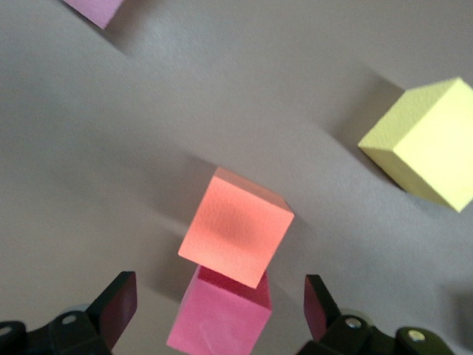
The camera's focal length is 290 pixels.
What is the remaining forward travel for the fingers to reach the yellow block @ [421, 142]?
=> 0.028m.
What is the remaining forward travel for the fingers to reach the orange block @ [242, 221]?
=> 0.030m.
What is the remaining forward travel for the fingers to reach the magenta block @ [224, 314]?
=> 0.038m.
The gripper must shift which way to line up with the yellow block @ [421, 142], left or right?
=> Right.
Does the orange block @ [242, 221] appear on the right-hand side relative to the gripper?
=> Yes.
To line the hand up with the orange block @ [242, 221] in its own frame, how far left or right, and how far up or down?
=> 0.012m right, then 0.032m up.
